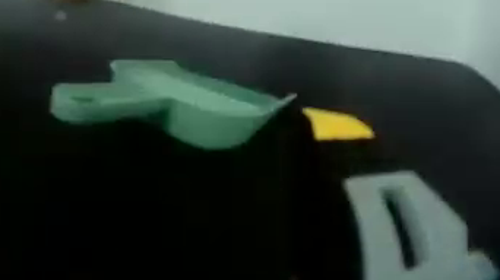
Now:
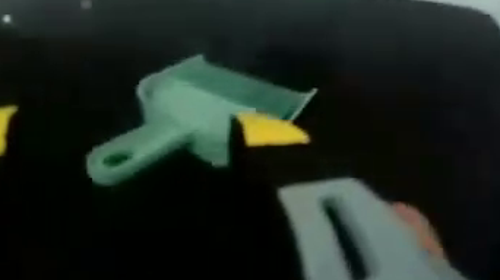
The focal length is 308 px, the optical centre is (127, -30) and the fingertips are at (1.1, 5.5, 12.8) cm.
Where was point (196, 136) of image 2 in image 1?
[173, 104]
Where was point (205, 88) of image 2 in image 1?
[178, 79]
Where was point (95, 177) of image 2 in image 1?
[61, 113]
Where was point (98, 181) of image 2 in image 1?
[64, 118]
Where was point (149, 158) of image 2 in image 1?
[119, 109]
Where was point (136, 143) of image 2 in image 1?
[107, 94]
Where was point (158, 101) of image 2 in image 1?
[129, 76]
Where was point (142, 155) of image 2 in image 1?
[113, 103]
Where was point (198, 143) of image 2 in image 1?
[174, 111]
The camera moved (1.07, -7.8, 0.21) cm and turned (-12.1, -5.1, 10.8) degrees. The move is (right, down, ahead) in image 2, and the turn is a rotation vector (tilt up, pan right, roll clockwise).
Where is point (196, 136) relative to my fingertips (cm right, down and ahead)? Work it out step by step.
Match in image 1: (173, 104)
Lens distortion: too large to triangulate
Estimated depth ~ 19.7 cm
Right of the camera ~ 5.0 cm
Down from the camera ~ 12.1 cm
From the fingertips = (right, down, depth) - fingertips = (5.0, 12.1, 19.7) - (1.1, 5.5, 12.8) = (3.9, 6.6, 6.9) cm
Would closing now pinch that exact spot? no
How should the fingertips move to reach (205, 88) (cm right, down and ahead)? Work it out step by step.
Match in image 1: (178, 79)
Lens distortion: noticeable, but triangulation still works here
Without the rotation = (178, 79) rotated by (12.1, 5.1, -10.8) degrees = (217, -2)
Parallax in y = -2 - 88 = -90 px
Pixels from centre = -2 - (-30) = 28 px
Depth = (focal length * move down - pixels from centre * move ahead) / parallax = (308 * (-7.8) - 28 * 0.21) / (-90) = (-2402.4 - 5.88) / (-90) = -2408.28 / (-90) = 26.8 cm
Right of the camera ~ 7.3 cm
Down from the camera ~ 11.1 cm
From the fingertips = (right, down, depth) - fingertips = (7.3, 11.1, 26.8) - (1.1, 5.5, 12.8) = (6.2, 5.6, 14.0) cm
Would closing now pinch that exact spot? no
